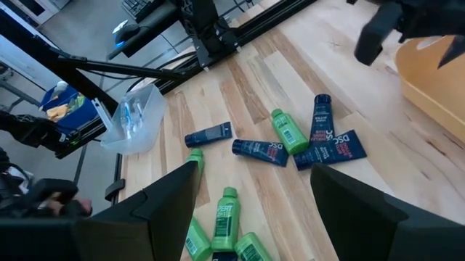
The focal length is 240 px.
- Are both of these false from the camera's view: 'the green bottle seen at x=288, y=130 is right of the gripper' and 'the gripper is left of the green bottle seen at x=288, y=130'?
- No
- Hand placement for shoving the dark navy tube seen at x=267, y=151 toward the gripper: left or right side of it, from the camera's view?
- Right
- Is the left half of the image free of the part of the yellow bin seen at x=433, y=86?
- Yes
